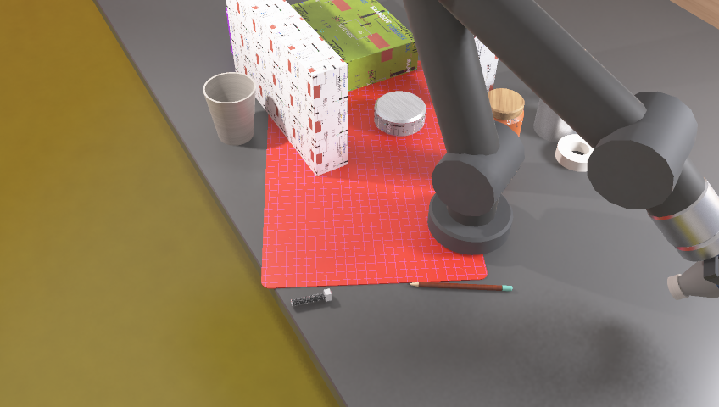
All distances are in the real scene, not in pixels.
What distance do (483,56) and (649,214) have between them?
1.513ft

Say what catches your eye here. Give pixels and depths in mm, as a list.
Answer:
- bolt (313, 298): 941 mm
- box (362, 38): 1274 mm

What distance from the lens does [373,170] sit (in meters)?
1.13

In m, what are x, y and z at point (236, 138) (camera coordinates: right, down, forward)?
(-0.198, -0.104, 1.156)

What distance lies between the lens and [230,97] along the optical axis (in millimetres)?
1174

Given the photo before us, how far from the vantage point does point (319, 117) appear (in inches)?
40.92

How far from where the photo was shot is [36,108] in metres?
2.48

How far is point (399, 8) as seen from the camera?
1476mm

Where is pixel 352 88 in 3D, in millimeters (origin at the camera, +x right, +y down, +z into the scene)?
(-13, -203, 1270)

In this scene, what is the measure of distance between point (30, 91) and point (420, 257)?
6.685 feet

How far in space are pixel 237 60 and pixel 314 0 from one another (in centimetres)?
20.8

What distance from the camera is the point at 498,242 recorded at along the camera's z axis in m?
1.00

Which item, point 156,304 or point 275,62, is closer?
point 275,62

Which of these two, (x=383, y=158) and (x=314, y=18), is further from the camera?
(x=314, y=18)

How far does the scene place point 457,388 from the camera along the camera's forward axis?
86.2 centimetres

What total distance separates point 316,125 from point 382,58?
0.28 metres

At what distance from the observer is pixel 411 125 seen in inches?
46.04

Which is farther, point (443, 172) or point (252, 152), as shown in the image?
point (252, 152)
